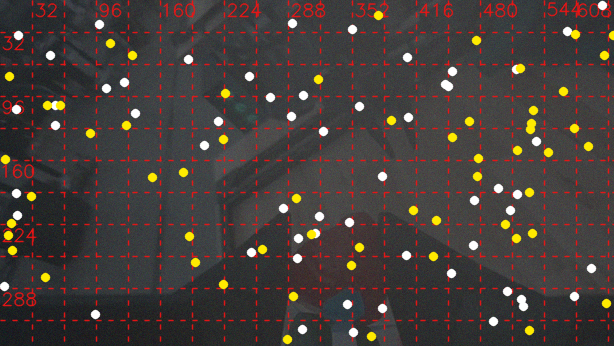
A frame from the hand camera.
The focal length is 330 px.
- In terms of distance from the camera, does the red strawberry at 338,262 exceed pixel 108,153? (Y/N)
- N
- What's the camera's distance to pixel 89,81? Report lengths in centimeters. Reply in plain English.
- The depth is 471 centimeters.
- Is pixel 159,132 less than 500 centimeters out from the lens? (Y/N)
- Y
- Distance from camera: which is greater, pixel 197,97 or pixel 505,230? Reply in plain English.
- Pixel 197,97 is farther.
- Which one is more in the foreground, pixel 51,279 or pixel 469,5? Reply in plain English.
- The nearer one is pixel 469,5.
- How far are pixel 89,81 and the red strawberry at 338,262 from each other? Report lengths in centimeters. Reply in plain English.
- About 573 centimeters.
